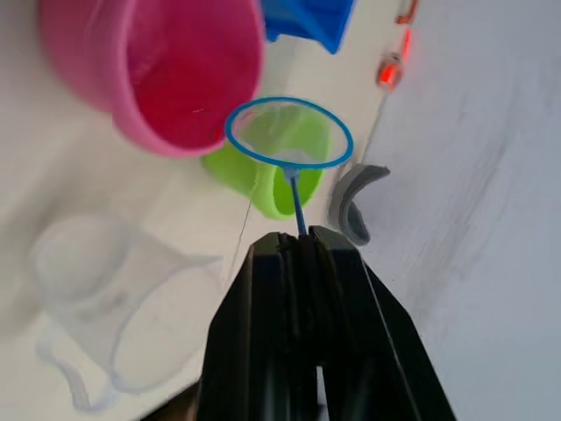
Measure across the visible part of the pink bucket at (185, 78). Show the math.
True size ≈ 12.1 cm
Edge pixels: (63, 78), (259, 78)
Apparent size = 259 - 63 = 196 px
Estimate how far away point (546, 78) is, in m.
0.584
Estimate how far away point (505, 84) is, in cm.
61.5
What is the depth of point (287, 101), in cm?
21.6
